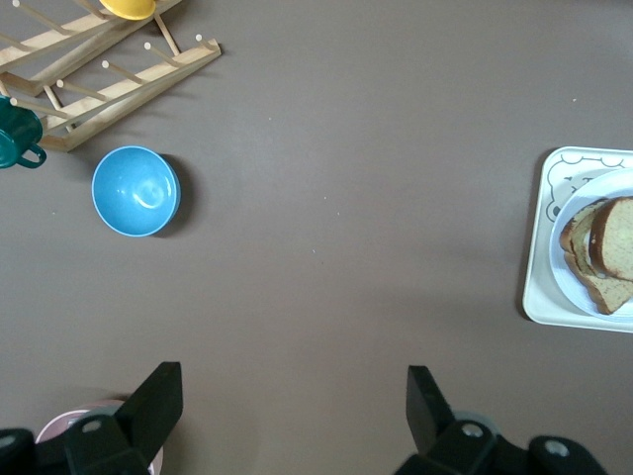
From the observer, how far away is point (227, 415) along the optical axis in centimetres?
65.5

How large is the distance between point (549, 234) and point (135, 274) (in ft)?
2.187

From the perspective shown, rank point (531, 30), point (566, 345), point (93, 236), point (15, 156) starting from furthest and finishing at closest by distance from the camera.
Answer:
point (93, 236) > point (566, 345) > point (531, 30) > point (15, 156)

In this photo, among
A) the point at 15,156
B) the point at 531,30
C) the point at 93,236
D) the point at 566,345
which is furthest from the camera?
the point at 93,236

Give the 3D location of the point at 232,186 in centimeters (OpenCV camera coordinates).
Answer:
(-13.9, -8.8, 61.3)

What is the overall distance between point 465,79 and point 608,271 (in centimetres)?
33.0

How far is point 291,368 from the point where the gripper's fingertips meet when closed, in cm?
49.6

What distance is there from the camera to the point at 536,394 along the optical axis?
606mm

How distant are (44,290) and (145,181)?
27.7 centimetres

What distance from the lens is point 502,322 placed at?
1.967 ft

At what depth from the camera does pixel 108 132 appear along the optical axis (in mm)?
622

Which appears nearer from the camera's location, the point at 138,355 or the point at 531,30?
the point at 531,30

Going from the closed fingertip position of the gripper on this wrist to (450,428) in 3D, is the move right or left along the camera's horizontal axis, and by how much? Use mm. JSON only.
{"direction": "right", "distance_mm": 48}

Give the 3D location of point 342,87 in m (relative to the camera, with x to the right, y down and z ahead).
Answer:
(0.035, -0.235, 0.583)

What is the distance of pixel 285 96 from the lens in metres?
0.591

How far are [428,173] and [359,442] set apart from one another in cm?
45.5

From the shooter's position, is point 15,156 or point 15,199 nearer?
point 15,156

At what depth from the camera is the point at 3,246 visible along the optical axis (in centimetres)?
65.9

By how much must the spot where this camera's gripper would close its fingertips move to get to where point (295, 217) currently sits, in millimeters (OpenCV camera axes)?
(-28, -101, 445)

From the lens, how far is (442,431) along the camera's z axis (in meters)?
0.111

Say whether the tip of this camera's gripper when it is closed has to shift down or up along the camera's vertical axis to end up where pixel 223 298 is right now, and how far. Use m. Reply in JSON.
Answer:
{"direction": "down", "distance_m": 0.031}

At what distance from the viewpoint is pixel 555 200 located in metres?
0.572

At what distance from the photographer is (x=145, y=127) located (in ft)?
2.019

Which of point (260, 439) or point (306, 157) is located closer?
point (306, 157)

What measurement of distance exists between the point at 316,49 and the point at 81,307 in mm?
580

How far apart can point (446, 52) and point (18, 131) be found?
0.598m

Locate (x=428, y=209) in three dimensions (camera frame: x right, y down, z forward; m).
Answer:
(0.168, -0.050, 0.591)
